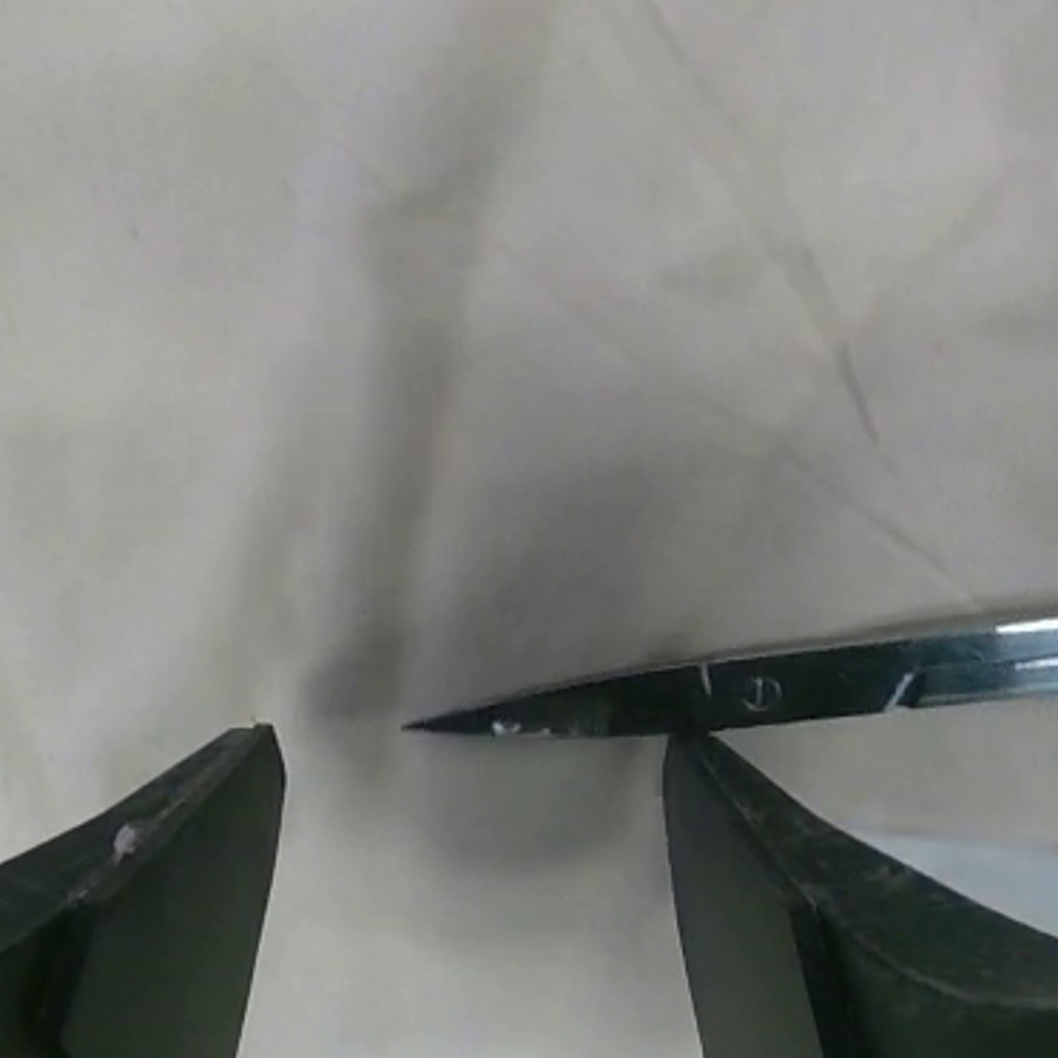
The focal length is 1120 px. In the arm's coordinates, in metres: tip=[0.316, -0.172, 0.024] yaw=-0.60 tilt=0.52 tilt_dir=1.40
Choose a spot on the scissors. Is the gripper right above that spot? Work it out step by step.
Scissors: pixel (959, 678)
Where the gripper would land: (481, 726)
Offset right in the picture ≈ 0.062 m
Offset up in the picture ≈ 0.014 m
Picture right, in the arm's axes = (cos(yaw), sin(yaw)) = (cos(-0.60), sin(-0.60)) = (0.825, -0.565)
Picture up, in the arm's axes = (-sin(yaw), cos(yaw)) = (0.565, 0.825)
Move = offset right × picture right + offset up × picture up = 0.062 × (0.825, -0.565) + 0.014 × (0.565, 0.825) = (0.059, -0.023) m
Target = tip + move = (0.316, -0.172) + (0.059, -0.023) = (0.375, -0.195) m
Distance to move = √(0.059² + (-0.023)²) = 0.063 m
Lined up (within 0.02 m)? 0.063 ≥ 0.02, so no
